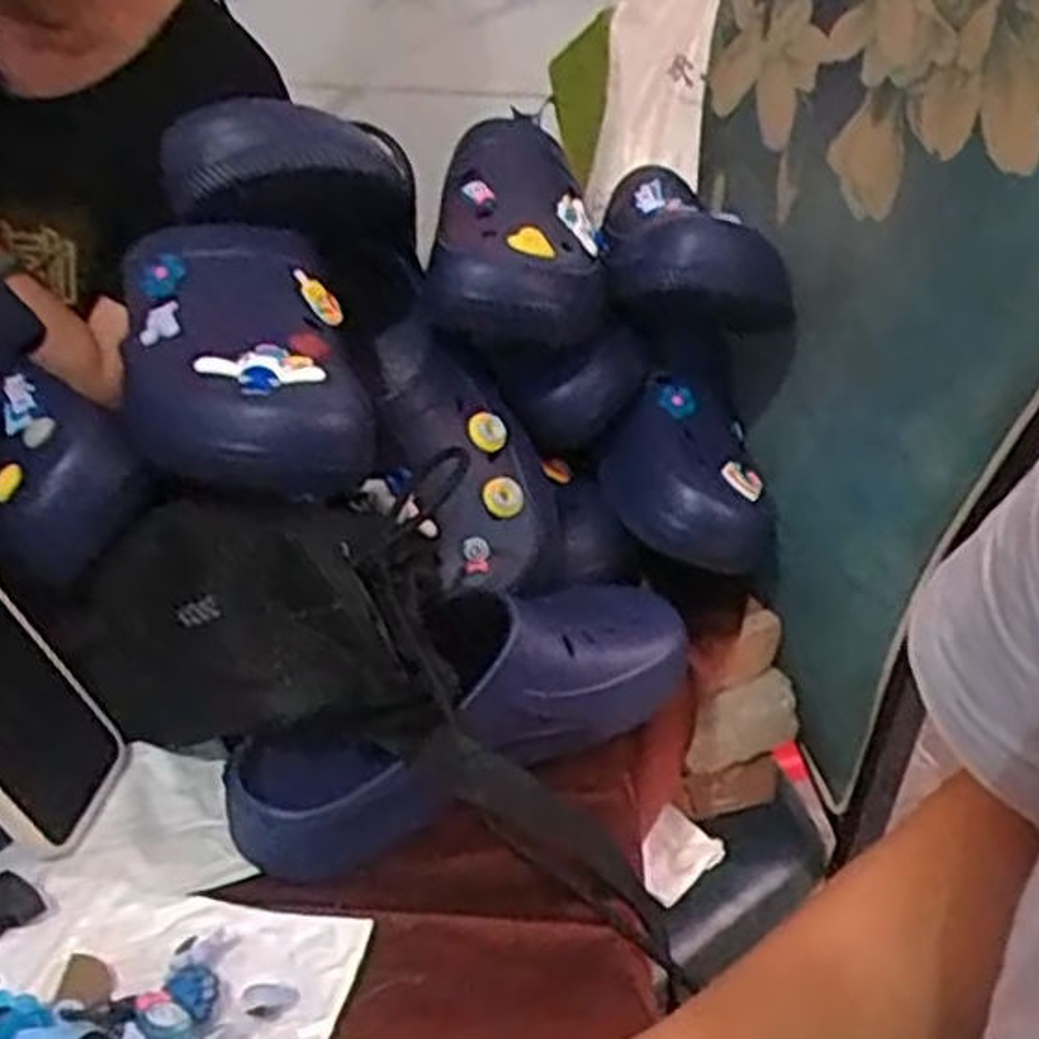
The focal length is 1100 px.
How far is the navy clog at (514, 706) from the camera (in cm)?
56.1
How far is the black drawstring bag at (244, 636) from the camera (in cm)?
54.7
